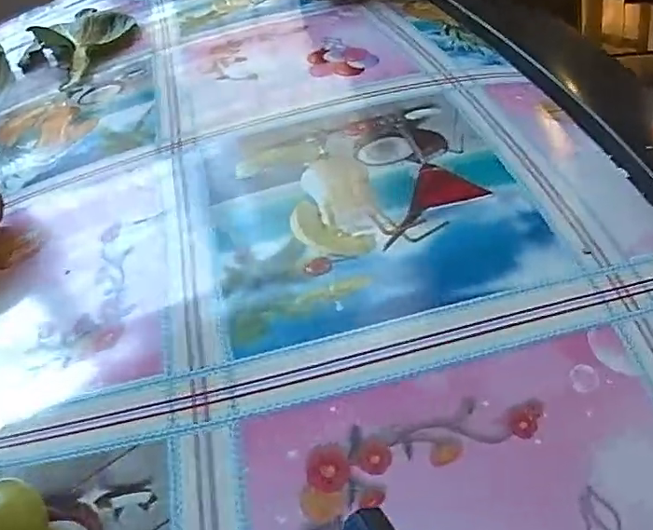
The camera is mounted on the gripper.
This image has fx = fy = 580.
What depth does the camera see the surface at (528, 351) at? Around 16.2 centimetres
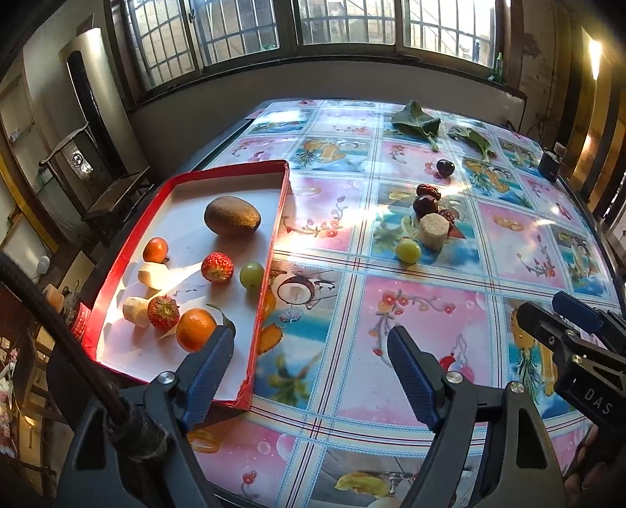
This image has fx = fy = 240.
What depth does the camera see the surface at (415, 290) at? Around 19.6 centimetres
